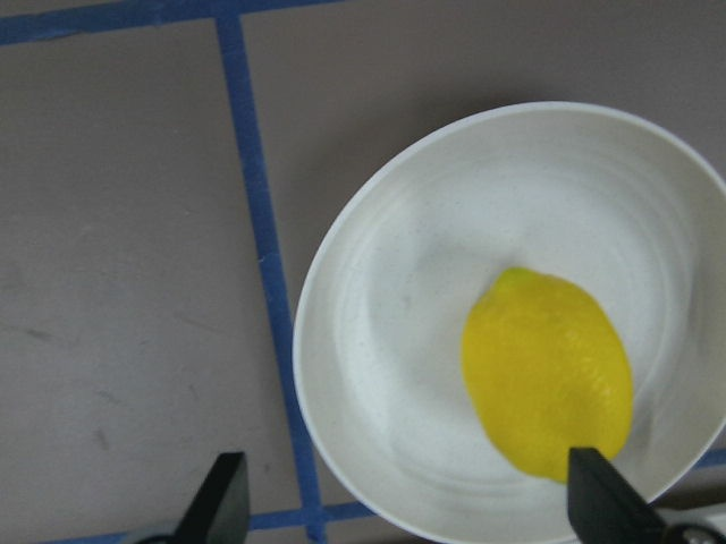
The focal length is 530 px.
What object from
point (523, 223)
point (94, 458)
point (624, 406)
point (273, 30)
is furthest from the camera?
point (94, 458)

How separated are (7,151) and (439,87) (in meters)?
0.178

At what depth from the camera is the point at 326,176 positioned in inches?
8.77

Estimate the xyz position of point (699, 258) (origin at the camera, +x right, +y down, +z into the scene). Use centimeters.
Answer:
(14.5, -0.6, 22.8)

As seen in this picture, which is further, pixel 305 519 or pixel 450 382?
pixel 305 519

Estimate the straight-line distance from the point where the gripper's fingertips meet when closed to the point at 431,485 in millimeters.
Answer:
103

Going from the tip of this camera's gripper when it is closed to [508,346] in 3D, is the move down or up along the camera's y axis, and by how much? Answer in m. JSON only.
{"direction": "up", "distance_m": 0.030}

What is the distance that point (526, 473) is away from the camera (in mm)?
205

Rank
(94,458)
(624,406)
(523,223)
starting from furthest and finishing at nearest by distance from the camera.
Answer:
1. (94,458)
2. (523,223)
3. (624,406)

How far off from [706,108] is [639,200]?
0.160 feet

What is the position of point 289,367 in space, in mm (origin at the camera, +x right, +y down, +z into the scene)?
(-35, 45, 245)

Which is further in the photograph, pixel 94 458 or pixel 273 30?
pixel 94 458

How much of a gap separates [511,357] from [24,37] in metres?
0.222

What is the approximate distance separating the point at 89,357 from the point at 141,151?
9.7 cm

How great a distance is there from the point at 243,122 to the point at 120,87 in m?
0.049

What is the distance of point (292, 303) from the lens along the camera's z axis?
0.237m

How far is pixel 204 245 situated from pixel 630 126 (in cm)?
17.8

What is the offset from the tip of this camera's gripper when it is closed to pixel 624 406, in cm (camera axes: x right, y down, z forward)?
(8.0, -1.0, 2.6)

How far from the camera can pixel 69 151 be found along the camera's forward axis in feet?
0.705

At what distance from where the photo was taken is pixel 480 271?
23.3cm

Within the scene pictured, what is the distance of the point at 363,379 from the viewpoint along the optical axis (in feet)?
0.789

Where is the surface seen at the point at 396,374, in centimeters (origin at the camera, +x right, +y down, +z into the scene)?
(1.4, 4.7, 24.3)

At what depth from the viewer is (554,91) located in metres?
0.219

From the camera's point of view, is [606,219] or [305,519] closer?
[606,219]

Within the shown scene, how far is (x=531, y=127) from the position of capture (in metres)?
0.204

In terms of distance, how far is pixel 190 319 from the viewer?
236 mm

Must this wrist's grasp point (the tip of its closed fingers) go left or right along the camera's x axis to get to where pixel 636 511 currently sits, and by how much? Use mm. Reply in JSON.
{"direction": "right", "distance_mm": 46}
